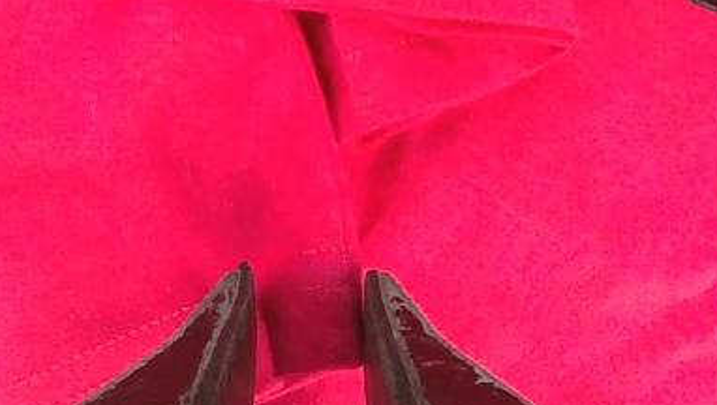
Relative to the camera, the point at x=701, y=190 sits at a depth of 177 millimetres.
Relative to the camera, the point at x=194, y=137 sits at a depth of 152 millimetres.
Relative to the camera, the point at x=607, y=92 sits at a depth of 176 millimetres.
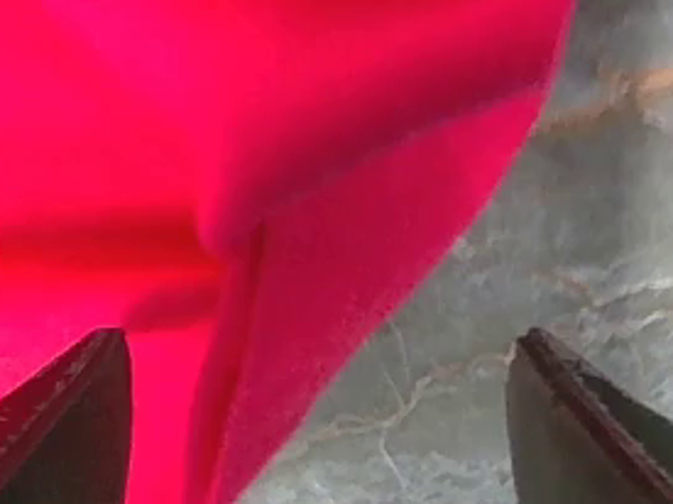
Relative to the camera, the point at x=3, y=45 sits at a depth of 159 millimetres.
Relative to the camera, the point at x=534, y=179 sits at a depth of 165 millimetres.
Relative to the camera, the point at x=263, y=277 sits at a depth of 161 millimetres.
